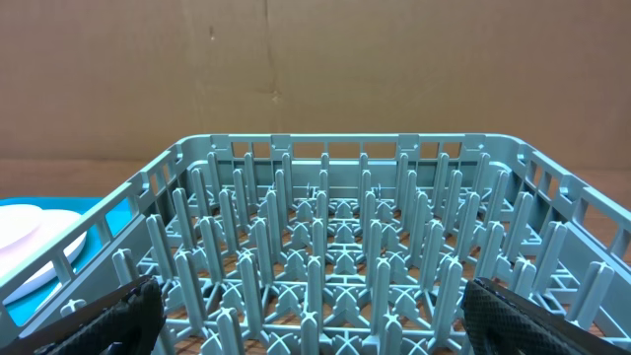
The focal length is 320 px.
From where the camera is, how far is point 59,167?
668mm

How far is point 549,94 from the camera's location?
0.526 metres

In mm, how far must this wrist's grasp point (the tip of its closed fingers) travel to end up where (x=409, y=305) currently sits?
221

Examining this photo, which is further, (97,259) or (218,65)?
(218,65)

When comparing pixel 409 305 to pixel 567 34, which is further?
pixel 567 34

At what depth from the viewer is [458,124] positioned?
567mm

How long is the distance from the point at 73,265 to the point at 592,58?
782 millimetres

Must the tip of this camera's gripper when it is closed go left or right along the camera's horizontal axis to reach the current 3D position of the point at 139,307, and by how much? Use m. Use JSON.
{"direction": "left", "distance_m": 0.045}

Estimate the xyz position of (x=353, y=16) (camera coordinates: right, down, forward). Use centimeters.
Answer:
(6.6, -25.8, 51.4)

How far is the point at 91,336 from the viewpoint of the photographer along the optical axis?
2.58 inches

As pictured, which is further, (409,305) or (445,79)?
(445,79)

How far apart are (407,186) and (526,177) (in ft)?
0.480

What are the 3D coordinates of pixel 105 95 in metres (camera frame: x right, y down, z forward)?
(-0.413, -0.161, 0.630)

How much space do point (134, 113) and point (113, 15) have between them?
178 mm

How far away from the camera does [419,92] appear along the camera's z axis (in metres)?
0.553

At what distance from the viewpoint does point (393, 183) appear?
47.4cm

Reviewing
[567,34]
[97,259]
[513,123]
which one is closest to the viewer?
[97,259]

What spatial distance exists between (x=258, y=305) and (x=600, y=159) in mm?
644

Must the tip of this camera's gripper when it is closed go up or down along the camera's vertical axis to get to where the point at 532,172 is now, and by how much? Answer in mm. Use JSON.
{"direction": "up", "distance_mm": 40}

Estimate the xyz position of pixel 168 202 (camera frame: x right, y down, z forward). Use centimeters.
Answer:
(-19.1, 3.5, 42.2)

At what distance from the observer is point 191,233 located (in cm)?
38.5

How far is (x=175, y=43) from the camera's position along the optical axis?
1.863ft

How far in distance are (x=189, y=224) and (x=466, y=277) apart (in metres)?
0.317

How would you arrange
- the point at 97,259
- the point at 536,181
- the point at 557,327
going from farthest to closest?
1. the point at 536,181
2. the point at 97,259
3. the point at 557,327

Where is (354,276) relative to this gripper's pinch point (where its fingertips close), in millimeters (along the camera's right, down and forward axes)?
(43, 68, 234)

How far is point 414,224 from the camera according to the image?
1.192ft

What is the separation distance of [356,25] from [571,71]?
1.157ft
